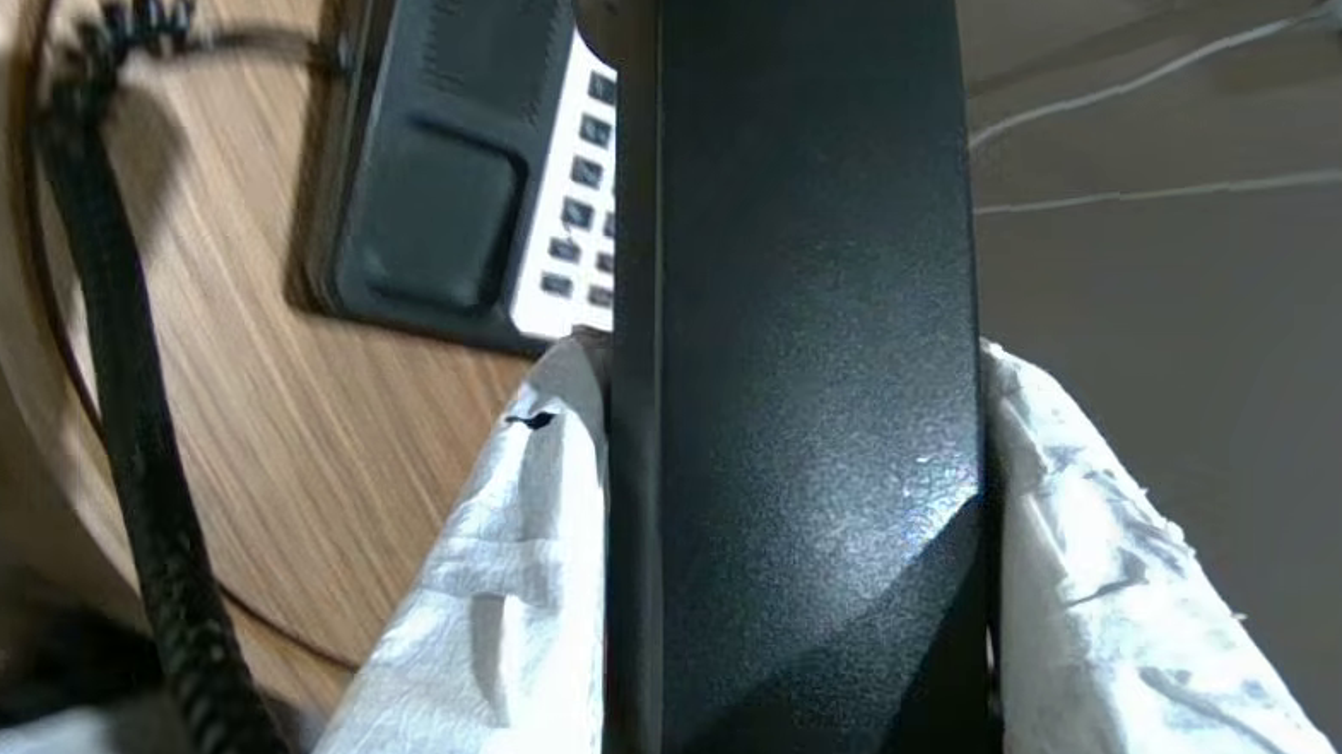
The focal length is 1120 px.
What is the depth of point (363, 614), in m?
0.393
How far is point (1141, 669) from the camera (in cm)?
7.5
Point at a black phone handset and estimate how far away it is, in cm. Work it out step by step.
Position in the image: (802, 310)
Edge pixels: (659, 394), (977, 394)
Span in the image = 977 - 659 = 318 px
True span ~ 2.9 cm
Distance from the camera = focal length * true span / span in the image = 1120 * 2.9 / 318 = 10.2 cm
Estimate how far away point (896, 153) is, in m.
0.104
